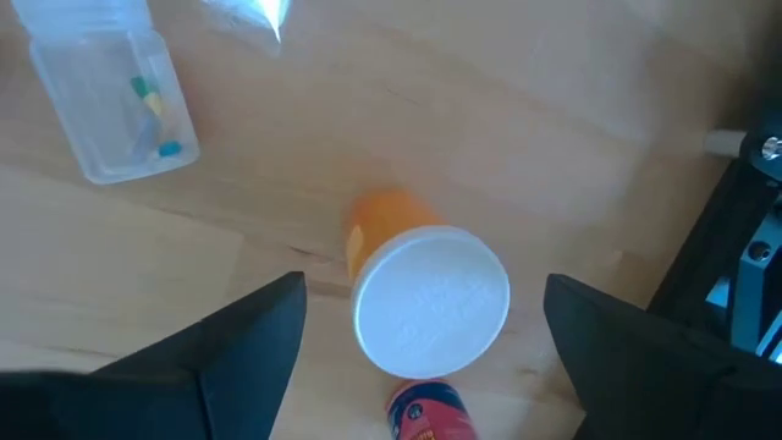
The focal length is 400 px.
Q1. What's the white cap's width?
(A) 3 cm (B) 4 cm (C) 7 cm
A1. B

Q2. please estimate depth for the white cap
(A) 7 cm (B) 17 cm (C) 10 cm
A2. C

